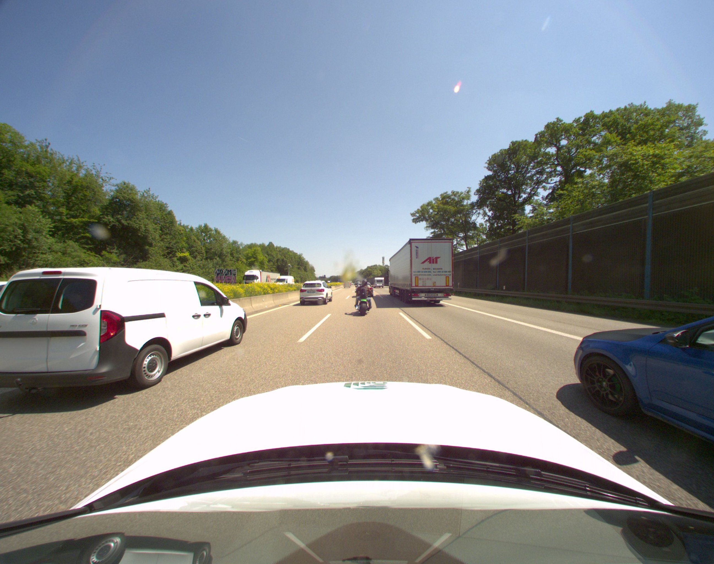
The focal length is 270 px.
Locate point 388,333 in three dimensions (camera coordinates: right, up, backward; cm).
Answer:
(78, -153, -783)

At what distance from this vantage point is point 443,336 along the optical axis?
7.36 m

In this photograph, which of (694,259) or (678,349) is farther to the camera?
(694,259)

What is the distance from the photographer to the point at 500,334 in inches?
292

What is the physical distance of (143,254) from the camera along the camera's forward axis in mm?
41706

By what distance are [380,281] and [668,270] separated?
56.3 meters

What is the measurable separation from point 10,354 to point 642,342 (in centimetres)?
625

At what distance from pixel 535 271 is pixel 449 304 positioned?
6679mm

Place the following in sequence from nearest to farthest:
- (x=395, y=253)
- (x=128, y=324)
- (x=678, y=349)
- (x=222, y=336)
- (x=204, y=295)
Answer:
1. (x=678, y=349)
2. (x=128, y=324)
3. (x=204, y=295)
4. (x=222, y=336)
5. (x=395, y=253)

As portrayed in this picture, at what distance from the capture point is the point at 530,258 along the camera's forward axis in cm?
1856

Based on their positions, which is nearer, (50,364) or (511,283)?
(50,364)

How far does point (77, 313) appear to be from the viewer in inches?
121

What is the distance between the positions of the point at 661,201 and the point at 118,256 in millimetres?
49297

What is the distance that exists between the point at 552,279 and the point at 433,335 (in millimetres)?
13285

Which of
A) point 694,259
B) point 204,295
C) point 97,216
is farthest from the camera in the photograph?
point 97,216

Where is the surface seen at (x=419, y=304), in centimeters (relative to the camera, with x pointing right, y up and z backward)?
(365, -154, -1699)

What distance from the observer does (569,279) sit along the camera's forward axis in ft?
49.6

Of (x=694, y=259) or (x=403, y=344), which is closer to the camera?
(x=403, y=344)

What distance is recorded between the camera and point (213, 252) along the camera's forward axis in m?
72.6

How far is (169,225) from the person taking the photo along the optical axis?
5124cm

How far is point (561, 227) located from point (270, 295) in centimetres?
1827

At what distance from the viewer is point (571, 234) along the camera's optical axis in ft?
49.3

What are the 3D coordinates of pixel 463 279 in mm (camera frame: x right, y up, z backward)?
(11808, 155, -31049)
